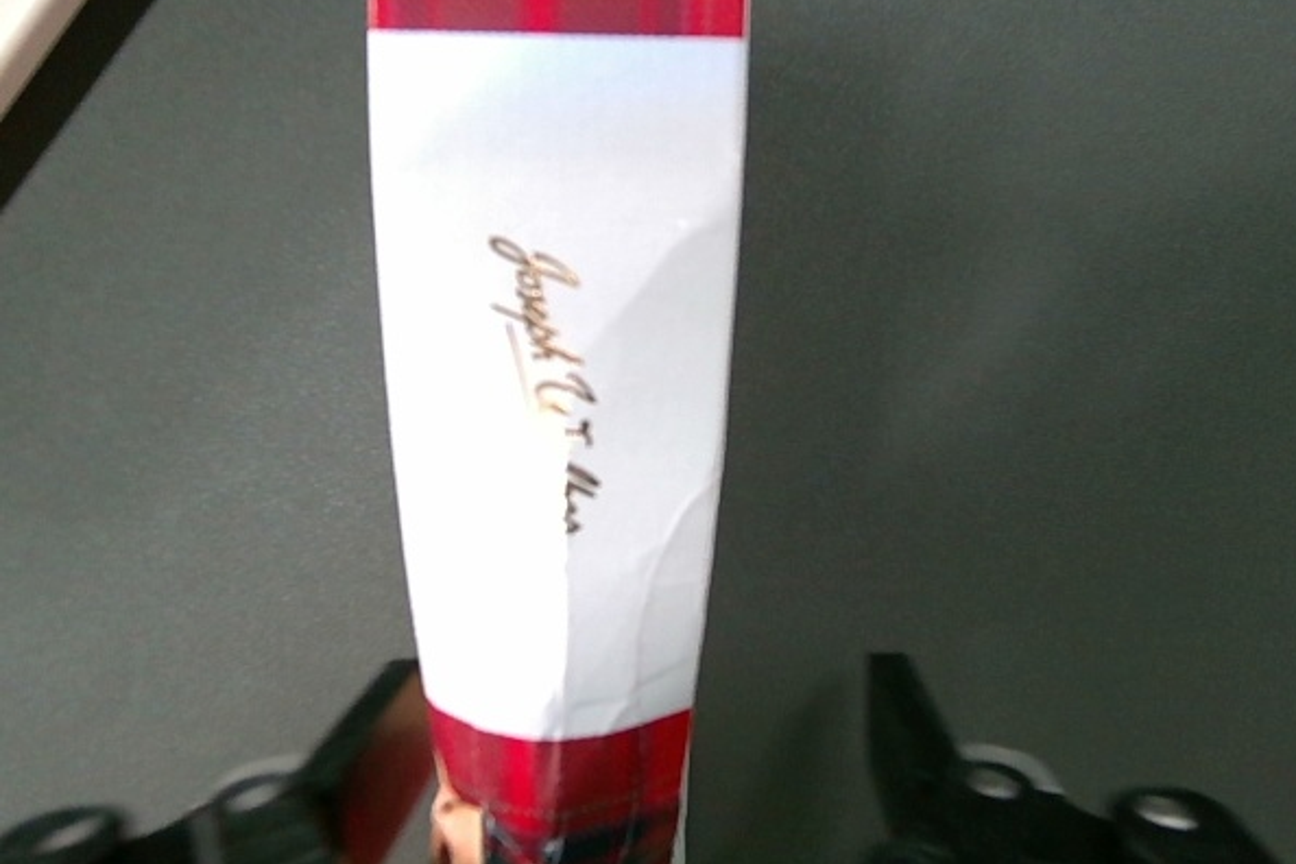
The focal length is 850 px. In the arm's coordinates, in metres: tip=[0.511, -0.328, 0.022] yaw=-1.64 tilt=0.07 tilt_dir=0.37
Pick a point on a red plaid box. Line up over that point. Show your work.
Red plaid box: at (559, 363)
Spot straight below the gripper: (645, 650)
Error right in the picture ≈ 0.001 m
Error up in the picture ≈ 0.064 m
Picture right, in the arm's axes = (cos(yaw), sin(yaw)) = (cos(-1.64), sin(-1.64)) = (-0.069, -0.998)
Picture up, in the arm's axes = (-sin(yaw), cos(yaw)) = (0.998, -0.069)
Move = error right * picture right + error up * picture up = 0.001 * (-0.069, -0.998) + 0.064 * (0.998, -0.069) = (0.064, -0.005) m
Goal = tip + move = (0.511, -0.328) + (0.064, -0.005) = (0.575, -0.333) m
Length of the move = sqrt(0.064^2 + (-0.005)^2) = 0.064 m
Lined up before moving (within 0.02 m)? 0.064 >= 0.02, so no
